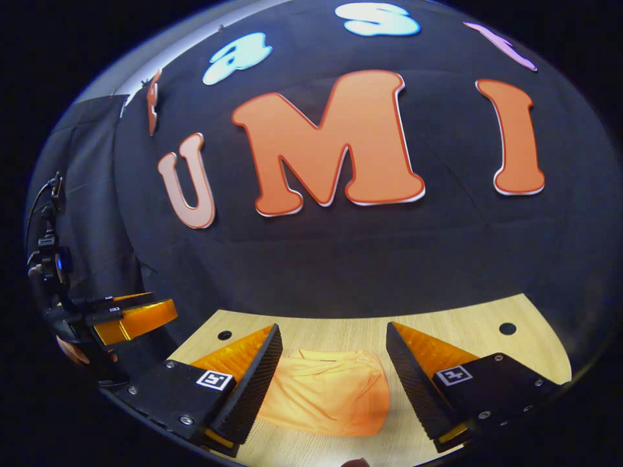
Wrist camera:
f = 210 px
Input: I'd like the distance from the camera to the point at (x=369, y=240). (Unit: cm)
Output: roughly 44.4 cm
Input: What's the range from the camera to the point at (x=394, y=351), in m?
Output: roughly 0.116 m
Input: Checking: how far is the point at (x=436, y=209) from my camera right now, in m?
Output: roughly 0.365 m
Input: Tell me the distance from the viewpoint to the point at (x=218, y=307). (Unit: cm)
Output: roughly 77.2 cm
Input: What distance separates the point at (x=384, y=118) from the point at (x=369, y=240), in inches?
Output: roughly 11.6 in
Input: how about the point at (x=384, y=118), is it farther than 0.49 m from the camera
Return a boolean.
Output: false
